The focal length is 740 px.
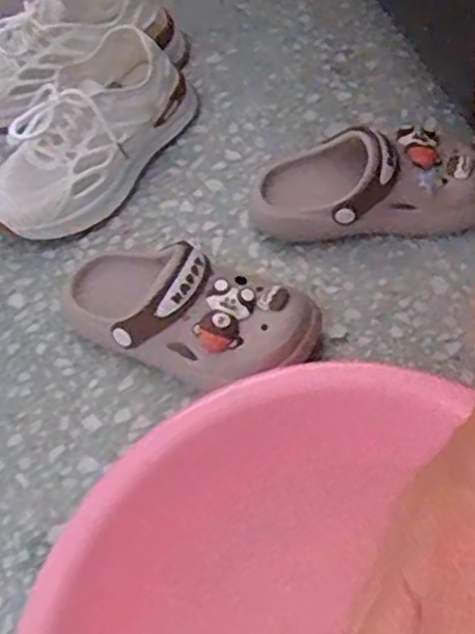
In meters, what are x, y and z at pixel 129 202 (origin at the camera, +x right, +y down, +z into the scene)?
(-0.099, -0.108, 0.699)

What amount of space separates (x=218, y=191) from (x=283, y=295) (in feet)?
0.582

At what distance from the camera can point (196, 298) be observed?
56.2cm

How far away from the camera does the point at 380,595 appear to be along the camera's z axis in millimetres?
218

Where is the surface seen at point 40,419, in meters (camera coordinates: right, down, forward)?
(-0.149, 0.076, 0.610)

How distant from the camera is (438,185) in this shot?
593mm

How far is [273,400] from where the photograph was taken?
49.1cm

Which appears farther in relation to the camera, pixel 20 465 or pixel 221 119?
pixel 221 119

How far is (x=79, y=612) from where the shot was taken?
0.448 meters

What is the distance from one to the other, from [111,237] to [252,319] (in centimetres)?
19.6

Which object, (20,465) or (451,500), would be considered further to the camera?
(20,465)

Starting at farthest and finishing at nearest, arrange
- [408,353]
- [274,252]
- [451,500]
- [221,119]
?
[221,119] → [274,252] → [408,353] → [451,500]

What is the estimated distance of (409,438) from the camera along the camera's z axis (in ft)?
1.565

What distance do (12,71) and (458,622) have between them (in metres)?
0.683

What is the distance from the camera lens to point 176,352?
0.578 metres

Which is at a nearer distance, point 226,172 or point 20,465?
point 20,465

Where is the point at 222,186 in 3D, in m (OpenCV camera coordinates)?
(-0.014, -0.124, 0.697)

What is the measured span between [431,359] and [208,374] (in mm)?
173

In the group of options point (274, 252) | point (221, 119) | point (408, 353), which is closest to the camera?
point (408, 353)

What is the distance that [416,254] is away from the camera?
2.040ft

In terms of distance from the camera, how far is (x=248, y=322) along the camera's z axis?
0.557m

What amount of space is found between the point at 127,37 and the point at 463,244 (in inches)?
14.29

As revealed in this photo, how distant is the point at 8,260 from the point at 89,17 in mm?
271
